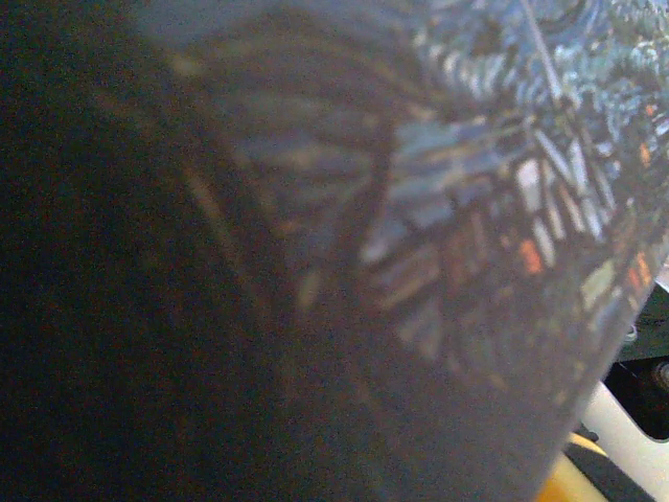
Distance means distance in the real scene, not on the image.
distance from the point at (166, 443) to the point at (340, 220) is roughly 0.026 m
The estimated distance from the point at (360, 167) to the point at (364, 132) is 0.004 m.
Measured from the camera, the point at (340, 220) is 0.042 m away.
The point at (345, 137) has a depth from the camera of 0.044 m.
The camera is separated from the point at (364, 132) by 0.045 m.
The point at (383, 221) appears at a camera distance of 0.044 m.
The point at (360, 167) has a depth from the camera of 0.044 m.
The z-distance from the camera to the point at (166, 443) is 0.034 m.
